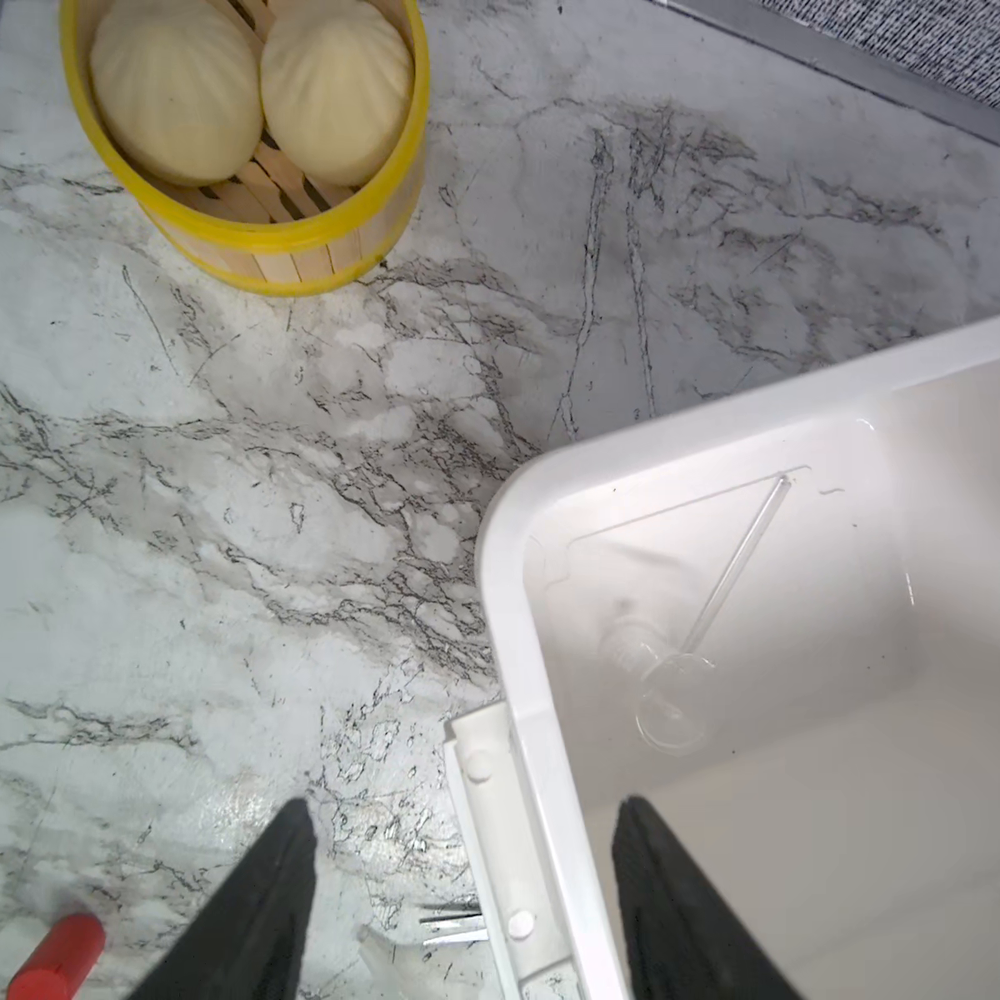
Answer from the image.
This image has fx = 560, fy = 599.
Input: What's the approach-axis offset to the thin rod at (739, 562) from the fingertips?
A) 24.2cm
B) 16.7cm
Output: A) 24.2cm
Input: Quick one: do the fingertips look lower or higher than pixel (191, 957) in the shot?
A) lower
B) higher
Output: B) higher
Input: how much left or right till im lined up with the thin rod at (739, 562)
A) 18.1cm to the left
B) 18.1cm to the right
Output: B) 18.1cm to the right
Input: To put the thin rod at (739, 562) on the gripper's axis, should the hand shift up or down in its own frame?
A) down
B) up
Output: A) down
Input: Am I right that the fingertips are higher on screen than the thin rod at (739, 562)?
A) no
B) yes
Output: A) no
